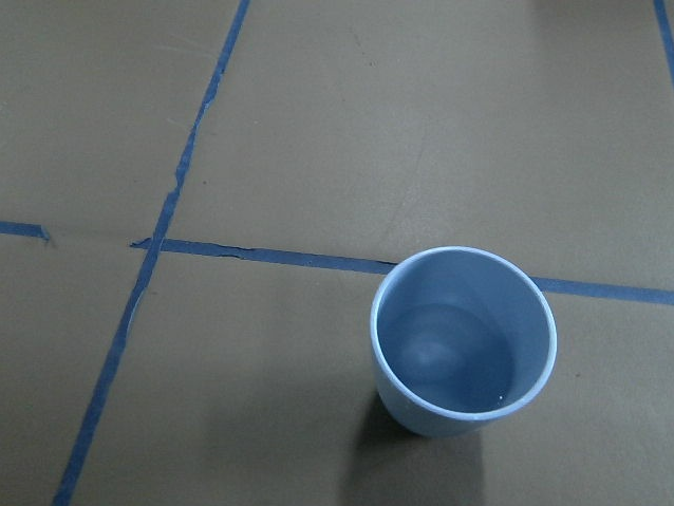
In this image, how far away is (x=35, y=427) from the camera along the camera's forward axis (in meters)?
0.29

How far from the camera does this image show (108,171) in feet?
1.27

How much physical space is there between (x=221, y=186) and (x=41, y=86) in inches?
8.22

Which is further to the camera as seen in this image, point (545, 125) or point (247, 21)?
point (247, 21)

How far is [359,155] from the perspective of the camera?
38.9 centimetres

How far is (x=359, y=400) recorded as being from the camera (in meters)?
0.30

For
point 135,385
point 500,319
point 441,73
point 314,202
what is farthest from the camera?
point 441,73

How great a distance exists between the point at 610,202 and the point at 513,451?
7.83 inches

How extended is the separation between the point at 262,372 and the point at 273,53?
0.29 meters

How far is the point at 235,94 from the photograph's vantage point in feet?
1.39

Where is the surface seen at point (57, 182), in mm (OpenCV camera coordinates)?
(-219, -56, 383)

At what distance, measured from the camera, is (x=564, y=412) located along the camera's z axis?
0.956ft

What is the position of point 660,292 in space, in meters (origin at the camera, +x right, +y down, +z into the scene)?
(0.217, 0.026, 0.326)

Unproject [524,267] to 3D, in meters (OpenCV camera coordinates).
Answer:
(0.130, 0.010, 0.337)

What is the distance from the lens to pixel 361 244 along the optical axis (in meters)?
0.35

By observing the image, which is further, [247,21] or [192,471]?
[247,21]

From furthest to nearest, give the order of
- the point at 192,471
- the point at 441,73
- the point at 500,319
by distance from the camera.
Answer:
1. the point at 441,73
2. the point at 192,471
3. the point at 500,319

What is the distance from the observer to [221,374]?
1.008ft

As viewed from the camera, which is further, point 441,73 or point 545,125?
point 441,73

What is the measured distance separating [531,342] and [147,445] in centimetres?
22.3

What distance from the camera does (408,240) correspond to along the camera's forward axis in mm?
350

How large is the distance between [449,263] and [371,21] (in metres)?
0.32

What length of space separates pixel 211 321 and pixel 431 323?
0.14 metres
